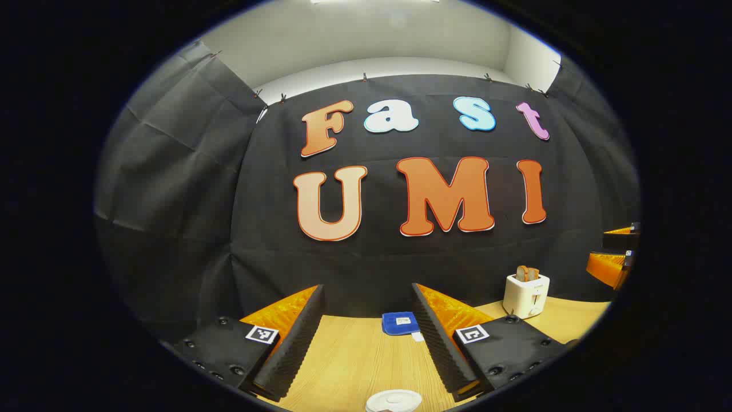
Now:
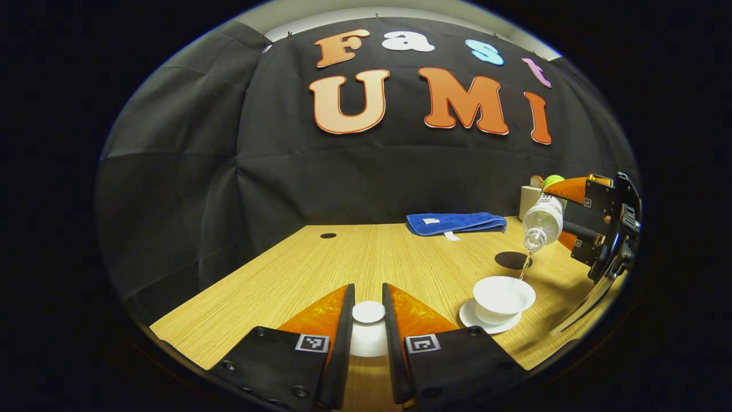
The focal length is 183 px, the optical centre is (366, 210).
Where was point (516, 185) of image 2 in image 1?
[502, 274]
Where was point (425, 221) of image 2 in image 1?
[397, 321]
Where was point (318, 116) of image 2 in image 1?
[301, 219]
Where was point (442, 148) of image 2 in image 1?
[419, 253]
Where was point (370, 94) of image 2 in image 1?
[347, 199]
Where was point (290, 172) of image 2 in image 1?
[277, 267]
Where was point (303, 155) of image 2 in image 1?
[288, 254]
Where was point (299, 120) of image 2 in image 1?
[286, 217]
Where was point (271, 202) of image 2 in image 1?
[261, 289]
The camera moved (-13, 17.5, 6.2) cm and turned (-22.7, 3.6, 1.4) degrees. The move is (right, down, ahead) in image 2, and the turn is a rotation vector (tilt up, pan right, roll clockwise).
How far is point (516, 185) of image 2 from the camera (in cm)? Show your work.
Match in image 1: (502, 274)
Lens distortion: too large to triangulate
Depth by eye ~ 59.3 cm
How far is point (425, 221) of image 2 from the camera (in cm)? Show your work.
Match in image 1: (397, 321)
Lens distortion: too large to triangulate
Depth by eye ~ 65.3 cm
